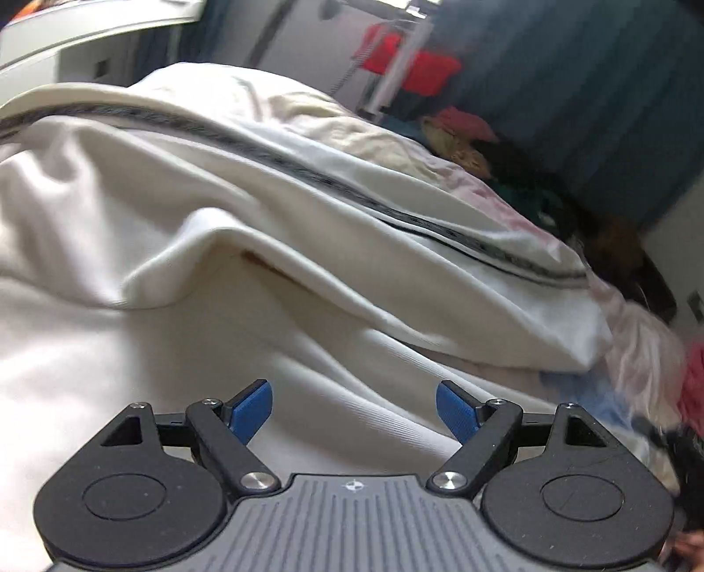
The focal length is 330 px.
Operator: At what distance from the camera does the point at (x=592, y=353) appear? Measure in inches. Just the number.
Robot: 17.7
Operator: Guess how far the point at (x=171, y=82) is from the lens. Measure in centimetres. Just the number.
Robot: 34.9
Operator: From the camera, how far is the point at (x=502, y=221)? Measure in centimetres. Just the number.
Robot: 52.3
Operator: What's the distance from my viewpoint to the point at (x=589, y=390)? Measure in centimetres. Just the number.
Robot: 39.4
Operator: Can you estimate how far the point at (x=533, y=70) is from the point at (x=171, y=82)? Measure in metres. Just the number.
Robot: 1.528
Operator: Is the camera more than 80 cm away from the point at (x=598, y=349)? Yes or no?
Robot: no
